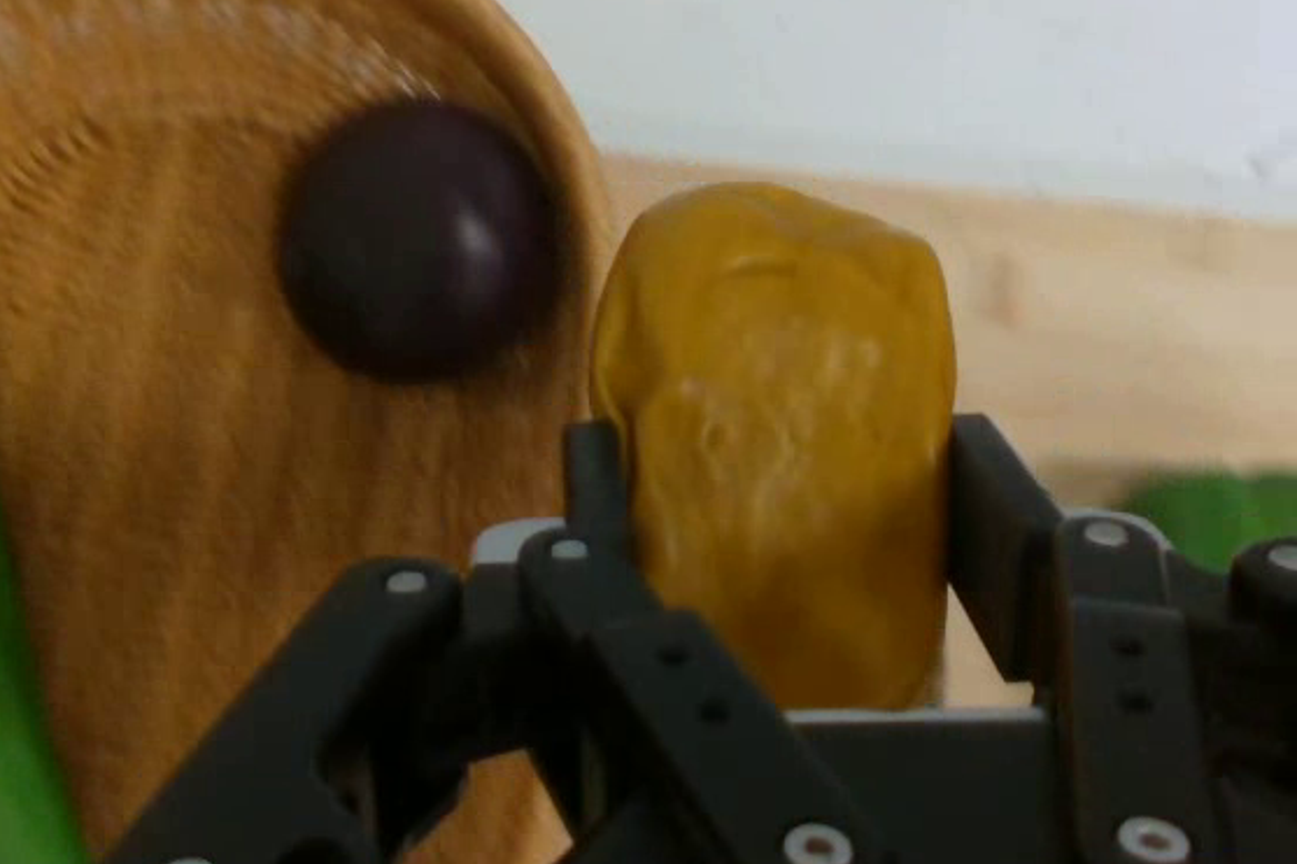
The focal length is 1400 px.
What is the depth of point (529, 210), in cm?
38.2
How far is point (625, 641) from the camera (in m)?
0.121
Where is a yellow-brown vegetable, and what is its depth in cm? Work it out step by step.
Position in the image: (776, 348)
Edge pixels: (625, 445), (946, 445)
Size in pixels = 946 - 625 = 321 px
True size ≈ 4.2 cm
Depth = focal length * true size / size in pixels = 1400 * 4.2 / 321 = 18.3 cm
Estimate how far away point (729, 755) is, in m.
0.103
